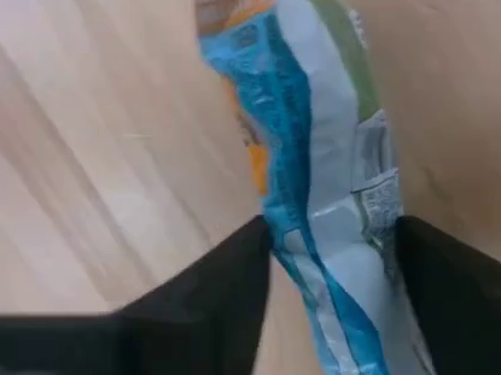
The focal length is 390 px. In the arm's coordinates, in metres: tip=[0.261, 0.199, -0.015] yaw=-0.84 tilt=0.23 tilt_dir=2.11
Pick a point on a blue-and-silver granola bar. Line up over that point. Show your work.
Blue-and-silver granola bar: at (325, 183)
Spot straight below the gripper: (343, 236)
Offset right in the image ≈ -0.001 m
Offset up in the image ≈ 0.024 m
Image right, in the arm's axes = (cos(yaw), sin(yaw)) = (cos(-0.84), sin(-0.84)) = (0.667, -0.745)
Image up, in the arm's axes = (-sin(yaw), cos(yaw)) = (0.745, 0.667)
Move = offset right * image right + offset up * image up = -0.001 * (0.667, -0.745) + 0.024 * (0.745, 0.667) = (0.017, 0.017) m
Target = tip + move = (0.261, 0.199) + (0.017, 0.017) = (0.278, 0.216) m
Length of the move = sqrt(0.017^2 + 0.017^2) = 0.024 m
Lined up before moving (within 0.02 m)? 0.024 >= 0.02, so no
